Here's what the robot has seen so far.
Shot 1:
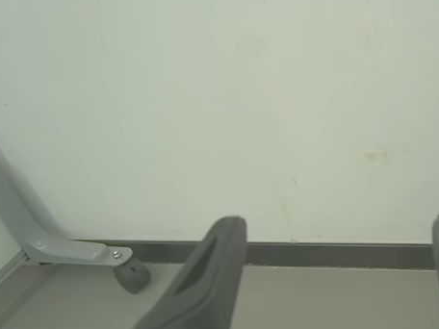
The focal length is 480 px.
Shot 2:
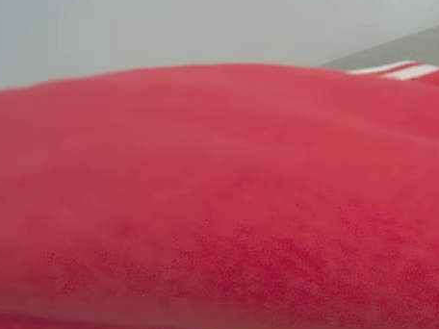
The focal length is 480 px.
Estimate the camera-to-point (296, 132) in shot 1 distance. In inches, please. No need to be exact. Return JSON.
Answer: {"estimate_in": 25}
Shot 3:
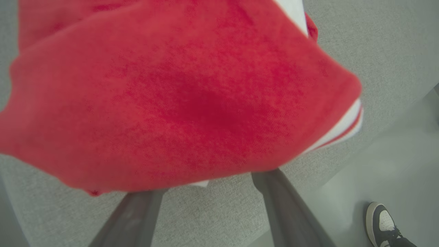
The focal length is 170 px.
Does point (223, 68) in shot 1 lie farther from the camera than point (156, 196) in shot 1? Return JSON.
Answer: {"estimate": false}
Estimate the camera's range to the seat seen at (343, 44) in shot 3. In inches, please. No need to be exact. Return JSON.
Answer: {"estimate_in": 6}
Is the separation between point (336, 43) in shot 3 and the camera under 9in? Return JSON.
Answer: {"estimate": true}
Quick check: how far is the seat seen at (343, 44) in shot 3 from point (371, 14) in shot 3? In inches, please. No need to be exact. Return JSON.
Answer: {"estimate_in": 3}
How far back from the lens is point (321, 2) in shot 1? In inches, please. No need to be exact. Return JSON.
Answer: {"estimate_in": 21}
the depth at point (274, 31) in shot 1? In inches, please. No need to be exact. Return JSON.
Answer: {"estimate_in": 23}
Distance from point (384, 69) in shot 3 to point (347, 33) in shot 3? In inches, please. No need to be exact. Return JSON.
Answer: {"estimate_in": 2}
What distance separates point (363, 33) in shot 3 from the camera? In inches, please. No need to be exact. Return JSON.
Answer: {"estimate_in": 7}
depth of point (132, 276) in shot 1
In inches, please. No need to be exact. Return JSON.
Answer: {"estimate_in": 32}
